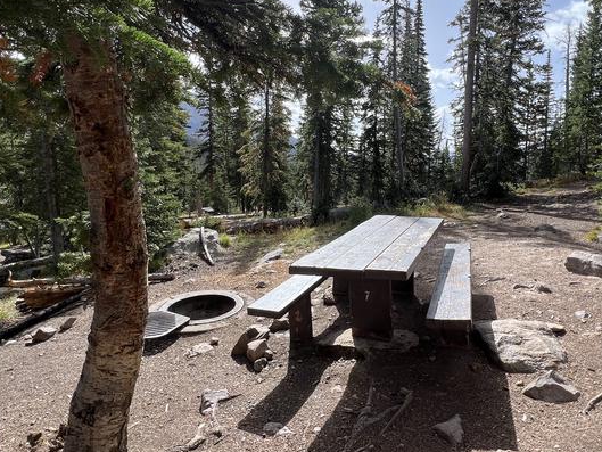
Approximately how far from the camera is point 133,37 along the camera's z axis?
1162 mm

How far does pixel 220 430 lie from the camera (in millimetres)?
3478

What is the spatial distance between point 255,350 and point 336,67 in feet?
10.1

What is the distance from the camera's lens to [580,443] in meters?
2.76

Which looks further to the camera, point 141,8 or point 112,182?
point 112,182

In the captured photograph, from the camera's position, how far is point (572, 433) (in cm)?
288

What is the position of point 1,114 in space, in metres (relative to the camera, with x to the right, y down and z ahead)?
(-1.65, -0.63, 2.35)

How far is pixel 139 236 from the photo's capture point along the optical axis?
2323 millimetres

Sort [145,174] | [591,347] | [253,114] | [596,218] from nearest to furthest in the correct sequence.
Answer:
[591,347]
[145,174]
[596,218]
[253,114]

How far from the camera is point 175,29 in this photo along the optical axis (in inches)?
133

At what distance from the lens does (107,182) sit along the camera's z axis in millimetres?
2179

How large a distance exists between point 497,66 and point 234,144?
75.4 ft

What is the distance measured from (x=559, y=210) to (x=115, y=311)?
50.2ft

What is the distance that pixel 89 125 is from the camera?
210cm

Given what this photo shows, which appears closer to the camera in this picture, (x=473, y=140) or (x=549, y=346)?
(x=549, y=346)

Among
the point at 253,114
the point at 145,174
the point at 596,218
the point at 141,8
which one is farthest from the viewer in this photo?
the point at 253,114

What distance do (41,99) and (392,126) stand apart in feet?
72.9

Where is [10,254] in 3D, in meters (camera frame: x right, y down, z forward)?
(-17.66, 1.63, 26.58)

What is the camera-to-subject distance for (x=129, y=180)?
2217mm

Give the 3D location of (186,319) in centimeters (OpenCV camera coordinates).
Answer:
(-159, 129, 593)

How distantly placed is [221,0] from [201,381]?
3699 millimetres

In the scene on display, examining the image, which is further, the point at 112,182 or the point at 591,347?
the point at 591,347

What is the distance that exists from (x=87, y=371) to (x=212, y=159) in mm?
30403
